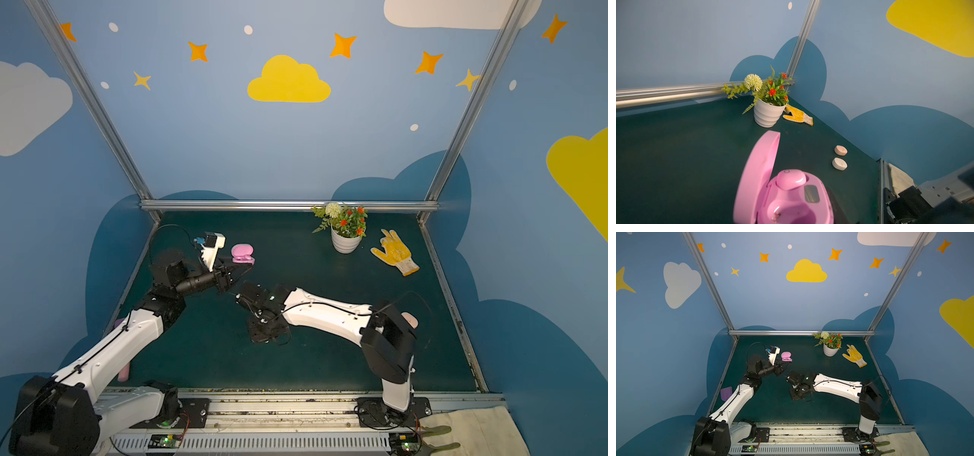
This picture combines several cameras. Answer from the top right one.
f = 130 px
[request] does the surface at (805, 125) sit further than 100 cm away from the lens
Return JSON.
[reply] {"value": false}
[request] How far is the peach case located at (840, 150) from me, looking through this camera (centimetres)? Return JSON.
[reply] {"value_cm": 57.9}
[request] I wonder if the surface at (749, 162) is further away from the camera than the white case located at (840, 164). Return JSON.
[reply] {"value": false}
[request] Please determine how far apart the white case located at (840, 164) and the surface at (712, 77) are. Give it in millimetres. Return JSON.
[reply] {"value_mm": 587}
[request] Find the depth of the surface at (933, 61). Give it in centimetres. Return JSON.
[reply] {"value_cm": 50.0}
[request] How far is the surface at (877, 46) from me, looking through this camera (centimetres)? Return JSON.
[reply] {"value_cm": 57.1}
